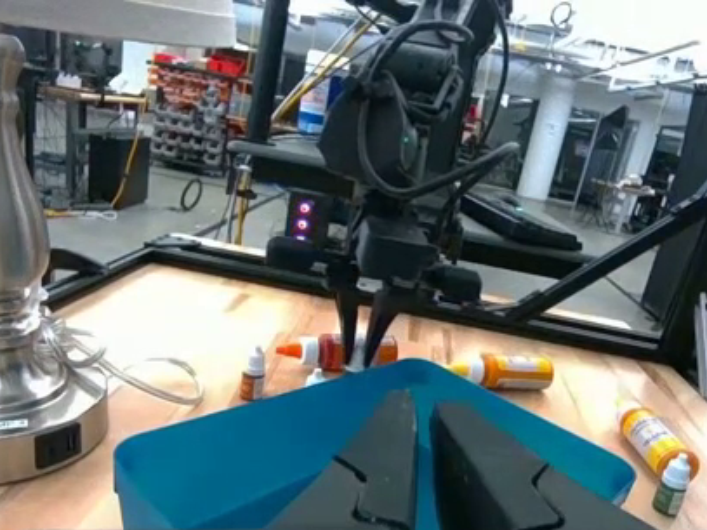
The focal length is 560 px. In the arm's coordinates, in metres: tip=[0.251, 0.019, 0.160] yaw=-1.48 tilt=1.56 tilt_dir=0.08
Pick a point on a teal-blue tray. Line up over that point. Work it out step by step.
Teal-blue tray: at (212, 471)
Where the gripper would land: below the image
Gap right in the image ≈ -0.081 m
Gap up in the image ≈ 0.184 m
Image right, in the arm's axes = (cos(yaw), sin(yaw)) = (cos(-1.48), sin(-1.48)) = (0.091, -0.996)
Image up, in the arm's axes = (-sin(yaw), cos(yaw)) = (0.996, 0.091)
Move = gap right × image right + gap up × image up = -0.081 × (0.091, -0.996) + 0.184 × (0.996, 0.091) = (0.176, 0.097) m
Goal = tip + move = (0.251, 0.019) + (0.176, 0.097) = (0.427, 0.116) m
Length of the move = √(0.176² + 0.097²) = 0.201 m
Lined up already (within 0.02 m)? 0.201 ≥ 0.02, so no
